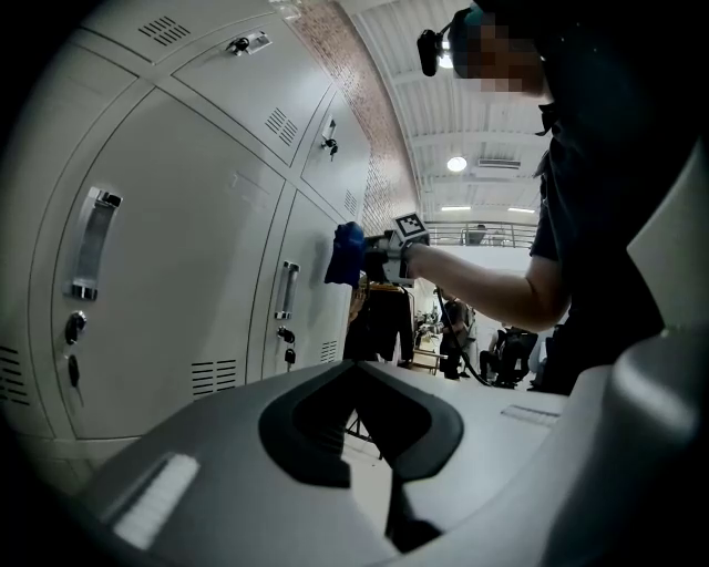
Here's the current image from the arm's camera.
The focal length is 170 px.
Of the pair the surface at (462, 192) and the surface at (423, 137), the one farther out is the surface at (462, 192).
The camera sees the surface at (489, 285) at a depth of 275 mm.
The surface at (441, 284) lies at a distance from the surface at (371, 177) of about 1912 mm.
The 3D distance between the surface at (225, 182) and the surface at (423, 137) comes to 4923 mm.
The surface at (275, 371) sits 275 mm from the camera.
Out of the surface at (371, 177) and the surface at (225, 182), closest to the camera is the surface at (225, 182).
The surface at (441, 284) has a depth from the camera of 330 mm.
